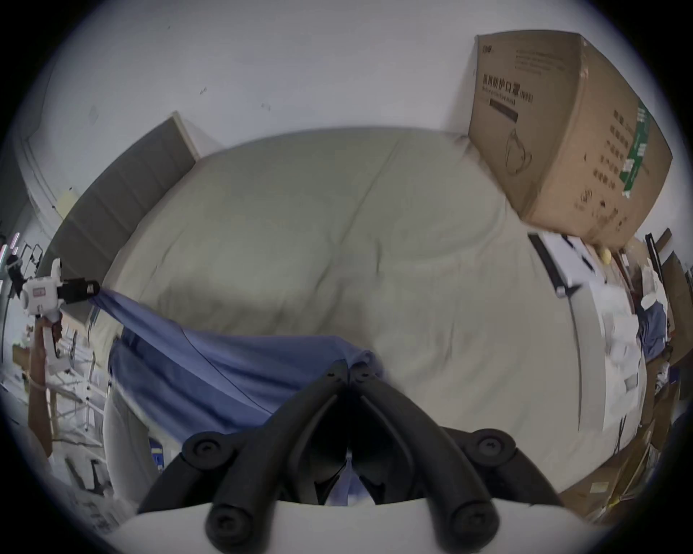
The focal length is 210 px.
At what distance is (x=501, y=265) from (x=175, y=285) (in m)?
0.684

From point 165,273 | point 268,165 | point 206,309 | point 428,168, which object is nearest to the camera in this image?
point 206,309

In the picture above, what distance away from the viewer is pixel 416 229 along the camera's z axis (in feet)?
1.208

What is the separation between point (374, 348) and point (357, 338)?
28 mm

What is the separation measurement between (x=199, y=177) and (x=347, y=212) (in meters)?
0.792

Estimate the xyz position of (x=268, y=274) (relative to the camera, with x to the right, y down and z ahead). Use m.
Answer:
(-0.139, -0.006, 0.350)

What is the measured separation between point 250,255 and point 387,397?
0.385 meters

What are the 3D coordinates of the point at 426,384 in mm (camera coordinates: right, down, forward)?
(103, 139, 231)

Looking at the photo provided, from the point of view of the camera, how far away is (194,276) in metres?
0.373

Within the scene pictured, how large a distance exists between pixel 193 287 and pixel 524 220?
2.537 feet

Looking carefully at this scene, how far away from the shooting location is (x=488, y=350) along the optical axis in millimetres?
239

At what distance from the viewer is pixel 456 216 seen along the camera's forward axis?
381 mm

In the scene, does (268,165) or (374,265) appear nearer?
(374,265)

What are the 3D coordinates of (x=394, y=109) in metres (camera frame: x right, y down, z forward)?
(0.204, -0.715, 0.666)

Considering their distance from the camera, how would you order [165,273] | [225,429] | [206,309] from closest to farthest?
[225,429]
[206,309]
[165,273]

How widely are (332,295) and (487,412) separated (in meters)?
0.287

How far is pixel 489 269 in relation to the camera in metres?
0.306

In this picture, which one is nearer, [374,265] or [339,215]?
[374,265]

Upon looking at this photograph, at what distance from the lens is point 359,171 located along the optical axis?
50.1cm

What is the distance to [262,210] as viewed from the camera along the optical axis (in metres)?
0.458

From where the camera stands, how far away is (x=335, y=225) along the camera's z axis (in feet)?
1.300

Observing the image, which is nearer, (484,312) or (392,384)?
(392,384)

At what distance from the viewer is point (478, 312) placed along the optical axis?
271 mm
